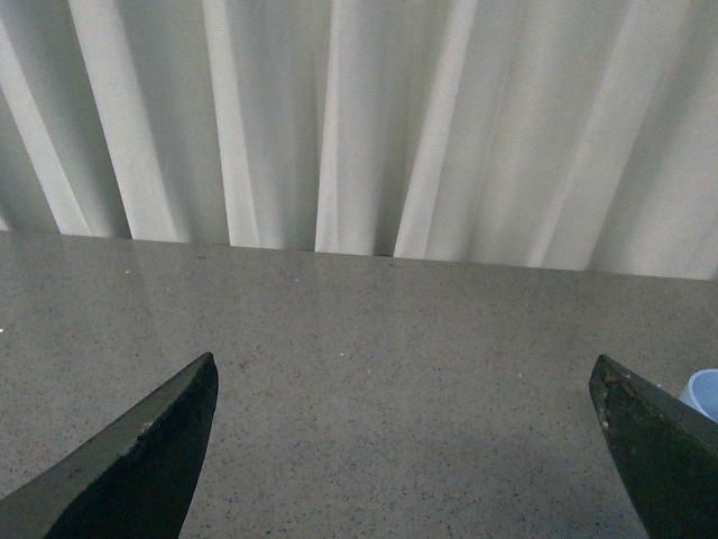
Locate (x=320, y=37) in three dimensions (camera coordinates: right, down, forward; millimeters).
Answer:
(-46, -284, 530)

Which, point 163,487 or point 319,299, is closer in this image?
point 163,487

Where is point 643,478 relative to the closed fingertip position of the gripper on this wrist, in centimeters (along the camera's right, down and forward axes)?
(4.4, 1.6, -1.9)

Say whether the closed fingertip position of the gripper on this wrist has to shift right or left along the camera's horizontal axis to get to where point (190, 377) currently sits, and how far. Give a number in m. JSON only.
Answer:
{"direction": "left", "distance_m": 0.042}

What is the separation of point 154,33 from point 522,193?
0.513m

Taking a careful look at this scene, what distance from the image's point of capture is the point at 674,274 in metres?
0.670

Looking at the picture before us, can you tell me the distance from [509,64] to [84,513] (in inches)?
23.21

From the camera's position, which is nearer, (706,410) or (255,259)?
(706,410)

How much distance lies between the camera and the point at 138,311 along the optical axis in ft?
1.795

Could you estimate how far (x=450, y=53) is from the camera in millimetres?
501

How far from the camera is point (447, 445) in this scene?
0.397m

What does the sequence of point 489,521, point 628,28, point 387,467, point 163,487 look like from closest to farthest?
point 163,487
point 489,521
point 387,467
point 628,28

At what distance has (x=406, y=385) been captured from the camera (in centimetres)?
45.8

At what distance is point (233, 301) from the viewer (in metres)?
0.572

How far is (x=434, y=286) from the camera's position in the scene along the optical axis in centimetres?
61.9

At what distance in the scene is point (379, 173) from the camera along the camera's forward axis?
601 millimetres

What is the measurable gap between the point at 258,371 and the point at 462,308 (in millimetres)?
269

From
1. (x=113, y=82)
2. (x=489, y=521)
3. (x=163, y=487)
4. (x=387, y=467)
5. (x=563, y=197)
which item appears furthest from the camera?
(x=563, y=197)

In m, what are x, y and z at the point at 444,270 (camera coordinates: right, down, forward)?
(0.127, -0.009, 0.659)

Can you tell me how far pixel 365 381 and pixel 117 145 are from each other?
1.517 ft

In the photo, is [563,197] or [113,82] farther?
[563,197]

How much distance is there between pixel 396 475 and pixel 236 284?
0.343 metres

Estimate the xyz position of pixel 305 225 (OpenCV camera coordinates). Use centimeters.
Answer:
(-8.1, -7.7, 68.3)

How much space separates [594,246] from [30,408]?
0.717m

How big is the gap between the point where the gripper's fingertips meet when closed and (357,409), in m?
0.345

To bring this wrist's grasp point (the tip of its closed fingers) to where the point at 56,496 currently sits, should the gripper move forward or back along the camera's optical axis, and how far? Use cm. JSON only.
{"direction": "back", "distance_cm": 4.2}

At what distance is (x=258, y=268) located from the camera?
643 millimetres
